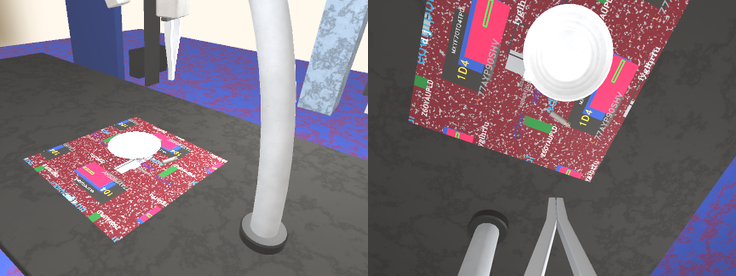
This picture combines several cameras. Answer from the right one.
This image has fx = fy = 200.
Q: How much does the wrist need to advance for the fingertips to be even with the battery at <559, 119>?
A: 22.1 centimeters
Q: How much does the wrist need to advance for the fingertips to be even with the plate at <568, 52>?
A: 22.8 centimeters
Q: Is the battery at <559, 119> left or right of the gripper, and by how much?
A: right by 1.6 centimeters
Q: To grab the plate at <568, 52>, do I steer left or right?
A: right
